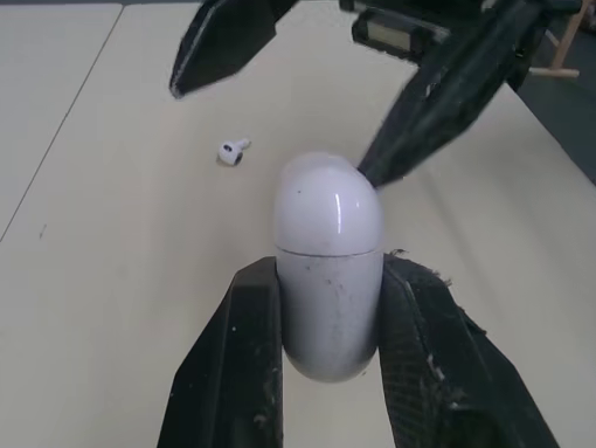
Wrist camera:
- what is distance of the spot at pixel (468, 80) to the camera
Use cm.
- ~12.0 centimetres
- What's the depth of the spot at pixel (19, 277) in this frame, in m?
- ~0.267 metres
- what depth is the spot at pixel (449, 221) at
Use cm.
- ~31.6 centimetres
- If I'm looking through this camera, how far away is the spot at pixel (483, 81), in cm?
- ~12.2 centimetres
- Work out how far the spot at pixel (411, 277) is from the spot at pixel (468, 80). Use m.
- ~0.067 metres
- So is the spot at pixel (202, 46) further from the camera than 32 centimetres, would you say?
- No
